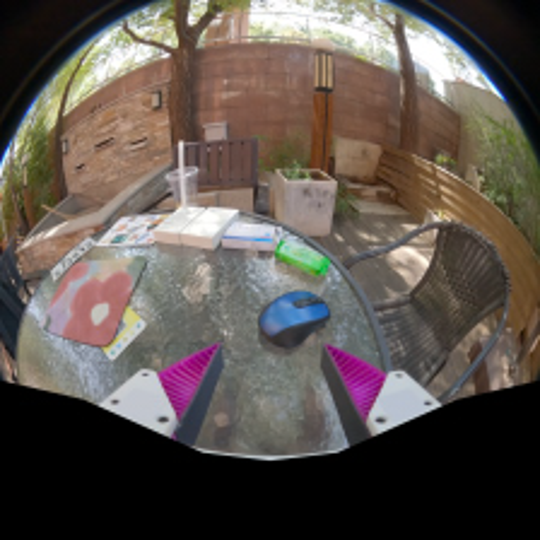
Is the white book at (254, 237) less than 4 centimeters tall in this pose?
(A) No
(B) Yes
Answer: (B)
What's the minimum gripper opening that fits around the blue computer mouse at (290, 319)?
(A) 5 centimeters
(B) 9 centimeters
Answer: (A)
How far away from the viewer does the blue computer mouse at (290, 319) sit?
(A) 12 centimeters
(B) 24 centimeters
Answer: (B)
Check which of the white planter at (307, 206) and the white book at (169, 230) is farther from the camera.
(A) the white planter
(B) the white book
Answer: (A)
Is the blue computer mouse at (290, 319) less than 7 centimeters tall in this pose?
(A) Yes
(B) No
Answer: (A)
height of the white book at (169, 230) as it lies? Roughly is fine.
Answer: 3 centimeters
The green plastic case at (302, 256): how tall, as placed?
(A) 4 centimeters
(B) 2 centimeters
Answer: (B)
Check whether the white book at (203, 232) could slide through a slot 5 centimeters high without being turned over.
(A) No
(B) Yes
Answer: (B)
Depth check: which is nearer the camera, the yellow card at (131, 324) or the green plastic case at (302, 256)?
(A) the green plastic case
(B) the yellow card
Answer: (B)
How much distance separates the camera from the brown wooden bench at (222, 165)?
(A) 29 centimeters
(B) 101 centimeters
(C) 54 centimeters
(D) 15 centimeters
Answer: (B)
